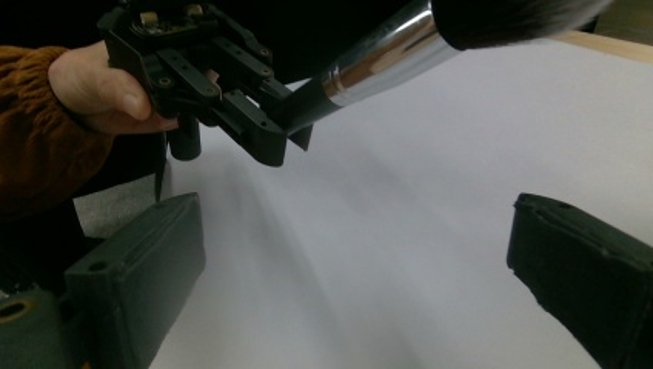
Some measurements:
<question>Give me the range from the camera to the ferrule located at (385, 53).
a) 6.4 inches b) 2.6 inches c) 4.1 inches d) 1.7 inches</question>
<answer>c)</answer>
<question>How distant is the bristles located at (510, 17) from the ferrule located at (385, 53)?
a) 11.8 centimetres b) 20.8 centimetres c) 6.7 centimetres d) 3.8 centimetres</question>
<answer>d)</answer>
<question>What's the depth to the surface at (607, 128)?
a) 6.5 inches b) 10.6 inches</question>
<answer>b)</answer>
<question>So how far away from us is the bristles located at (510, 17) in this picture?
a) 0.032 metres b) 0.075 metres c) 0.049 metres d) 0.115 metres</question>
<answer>b)</answer>
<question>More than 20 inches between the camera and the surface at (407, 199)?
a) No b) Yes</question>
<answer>a)</answer>
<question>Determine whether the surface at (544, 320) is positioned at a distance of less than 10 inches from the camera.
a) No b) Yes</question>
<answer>b)</answer>
